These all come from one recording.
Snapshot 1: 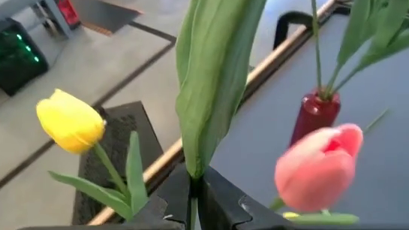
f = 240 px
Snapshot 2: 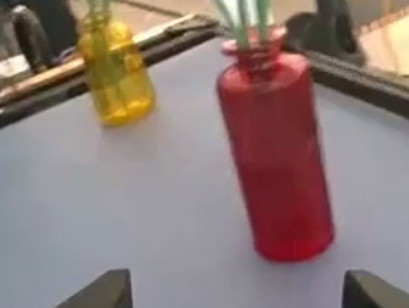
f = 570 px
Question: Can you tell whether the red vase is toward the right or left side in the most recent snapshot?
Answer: right

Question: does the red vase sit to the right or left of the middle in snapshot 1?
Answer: right

